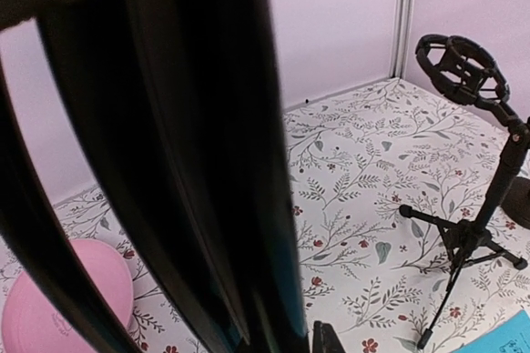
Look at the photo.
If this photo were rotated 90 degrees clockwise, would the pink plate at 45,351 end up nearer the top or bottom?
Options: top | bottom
top
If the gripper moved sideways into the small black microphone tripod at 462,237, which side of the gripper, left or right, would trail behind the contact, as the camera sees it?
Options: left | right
left
